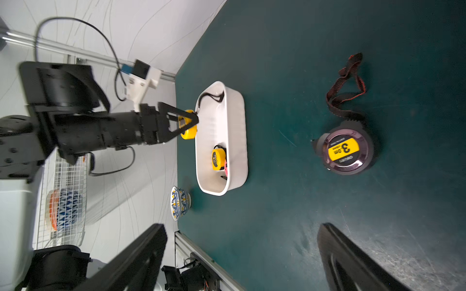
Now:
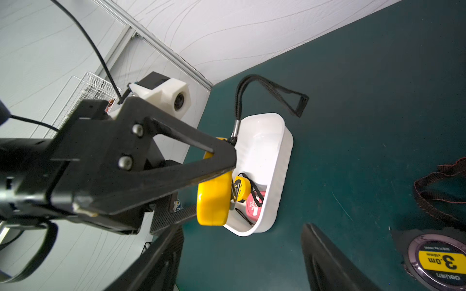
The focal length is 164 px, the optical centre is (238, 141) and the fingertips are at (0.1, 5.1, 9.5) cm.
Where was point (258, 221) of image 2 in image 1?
[228, 178]
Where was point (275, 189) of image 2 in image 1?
[237, 146]
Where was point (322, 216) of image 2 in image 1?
[277, 154]
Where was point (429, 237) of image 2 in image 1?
[333, 135]
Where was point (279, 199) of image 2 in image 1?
[246, 154]
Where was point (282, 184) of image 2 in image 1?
[244, 140]
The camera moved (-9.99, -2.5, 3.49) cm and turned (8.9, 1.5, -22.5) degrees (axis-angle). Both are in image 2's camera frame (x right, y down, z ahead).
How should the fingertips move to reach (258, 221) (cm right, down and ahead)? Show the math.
Match in image 1: (228, 178)
Lens distortion: small
Without the rotation = (228, 178) rotated by (-8.9, -1.5, 22.5) degrees = (204, 197)
Disparity in x = 204 - 258 = -54 px
Pixels from centre = 204 - 238 = -34 px
Depth = (focal length * move right - pixels from centre * move ahead) / disparity = (164 * (-9.99) - (-34) * 3.49) / (-54) = (-1638.36 - (-118.66)) / (-54) = -1519.7 / (-54) = 28.1 cm
Right of the camera ≈ 3.5 cm
Down from the camera ≈ 12.9 cm
From the fingertips = (right, down, depth) - fingertips = (3.5, 12.9, 28.1) - (0.1, 5.1, 9.5) = (3.4, 7.8, 18.6) cm
Would closing now pinch that exact spot? no
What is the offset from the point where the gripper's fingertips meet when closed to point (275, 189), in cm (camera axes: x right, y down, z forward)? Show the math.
Match in image 1: (237, 146)
Lens distortion: small
Without the rotation = (237, 146) rotated by (-8.9, -1.5, 22.5) degrees = (226, 170)
Disparity in x = 226 - 275 = -49 px
Pixels from centre = 226 - 238 = -12 px
Depth = (focal length * move right - pixels from centre * move ahead) / disparity = (164 * (-9.99) - (-12) * 3.49) / (-49) = (-1638.36 - (-41.88)) / (-49) = -1596.48 / (-49) = 32.6 cm
Right of the camera ≈ 7.4 cm
Down from the camera ≈ 8.9 cm
From the fingertips = (right, down, depth) - fingertips = (7.4, 8.9, 32.6) - (0.1, 5.1, 9.5) = (7.3, 3.8, 23.1) cm
Would closing now pinch that exact spot? no
